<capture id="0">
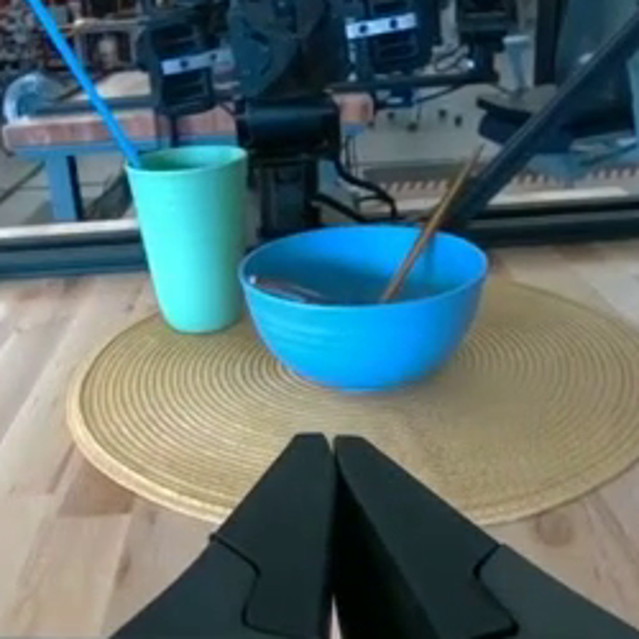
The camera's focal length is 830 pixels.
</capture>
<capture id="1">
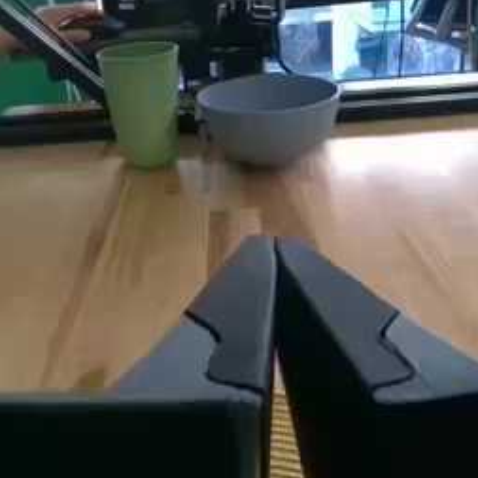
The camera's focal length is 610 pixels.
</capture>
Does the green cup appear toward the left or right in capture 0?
Left.
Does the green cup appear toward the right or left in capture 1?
Left.
